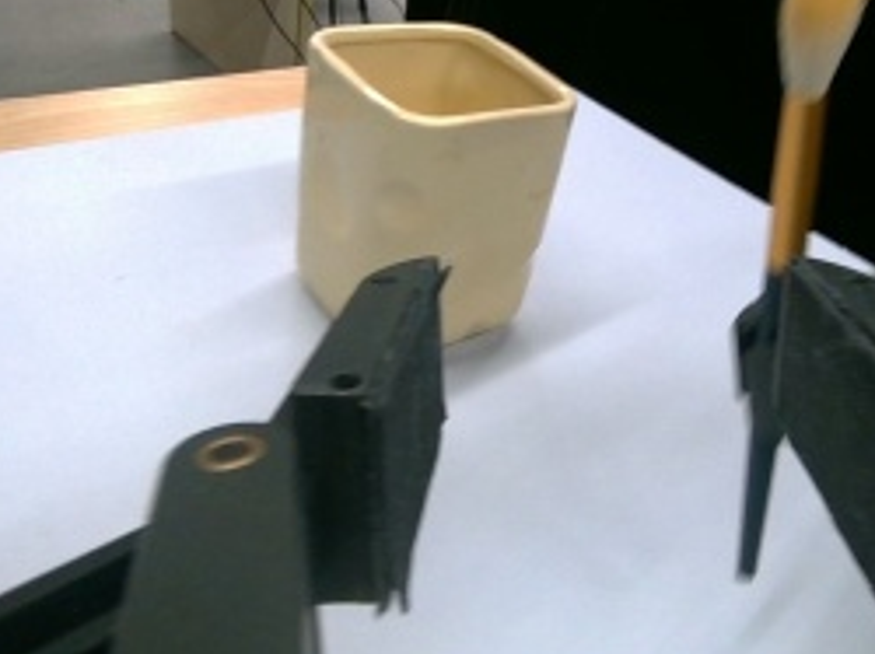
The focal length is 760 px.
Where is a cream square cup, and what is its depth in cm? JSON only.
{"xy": [470, 176], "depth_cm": 26.0}
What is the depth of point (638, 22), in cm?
118.9
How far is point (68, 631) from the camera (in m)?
0.065
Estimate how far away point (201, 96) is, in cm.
49.0
